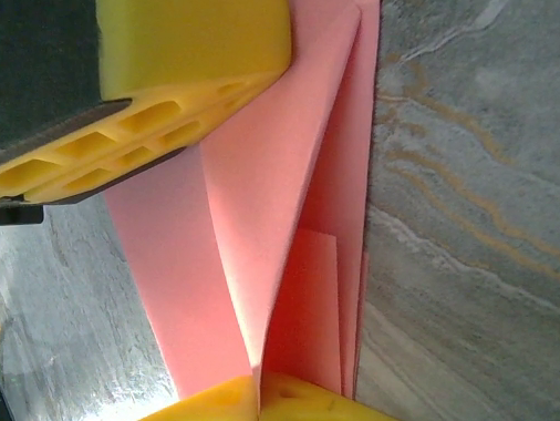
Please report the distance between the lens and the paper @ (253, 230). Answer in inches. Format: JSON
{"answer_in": 3.8}
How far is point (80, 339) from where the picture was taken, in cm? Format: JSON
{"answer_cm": 18.7}
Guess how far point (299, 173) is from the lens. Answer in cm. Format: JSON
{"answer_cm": 8.5}
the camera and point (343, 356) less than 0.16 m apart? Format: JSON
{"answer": true}
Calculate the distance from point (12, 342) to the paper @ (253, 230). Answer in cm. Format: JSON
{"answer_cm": 28.0}
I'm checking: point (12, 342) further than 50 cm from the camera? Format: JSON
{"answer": false}
